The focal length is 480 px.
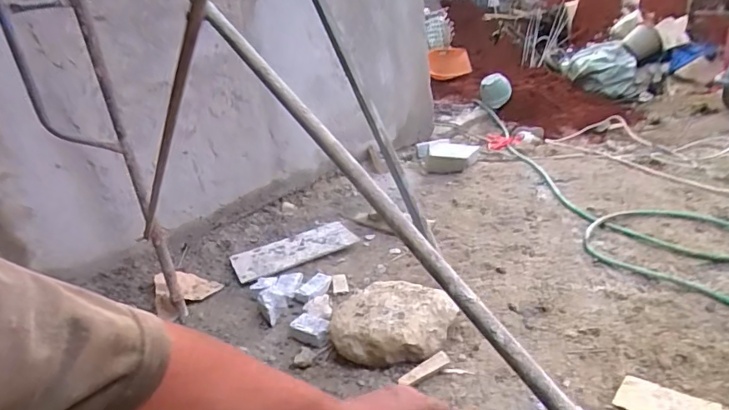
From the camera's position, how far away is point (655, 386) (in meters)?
1.05

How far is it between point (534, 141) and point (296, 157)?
1.28m

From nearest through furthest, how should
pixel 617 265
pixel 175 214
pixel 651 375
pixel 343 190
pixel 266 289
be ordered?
pixel 651 375
pixel 617 265
pixel 266 289
pixel 175 214
pixel 343 190

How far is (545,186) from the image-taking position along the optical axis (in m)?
2.10

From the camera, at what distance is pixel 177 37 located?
195.1 cm

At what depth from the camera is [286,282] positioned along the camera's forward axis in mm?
1699

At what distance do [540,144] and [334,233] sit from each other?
4.236 feet

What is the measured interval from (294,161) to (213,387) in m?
1.99

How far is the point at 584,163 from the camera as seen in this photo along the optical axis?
7.526 ft

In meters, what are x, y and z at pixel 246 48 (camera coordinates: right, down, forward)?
(-0.160, -0.212, 0.656)

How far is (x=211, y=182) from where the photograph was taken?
7.205 feet

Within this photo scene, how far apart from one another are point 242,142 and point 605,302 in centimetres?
161.1

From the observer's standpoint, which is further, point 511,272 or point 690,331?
point 511,272

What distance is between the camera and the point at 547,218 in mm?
1867

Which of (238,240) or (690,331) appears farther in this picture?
(238,240)

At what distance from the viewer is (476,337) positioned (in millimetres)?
1323

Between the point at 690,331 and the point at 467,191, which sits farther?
the point at 467,191

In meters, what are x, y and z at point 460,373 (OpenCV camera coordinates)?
(0.238, 0.417, 1.192)

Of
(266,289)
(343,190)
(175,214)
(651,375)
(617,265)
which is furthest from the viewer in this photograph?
(343,190)

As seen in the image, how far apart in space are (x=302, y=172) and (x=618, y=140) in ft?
5.25

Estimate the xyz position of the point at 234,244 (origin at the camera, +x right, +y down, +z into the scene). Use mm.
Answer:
(-568, 173, 2115)

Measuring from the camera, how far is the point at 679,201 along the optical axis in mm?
1745

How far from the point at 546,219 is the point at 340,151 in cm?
150.5
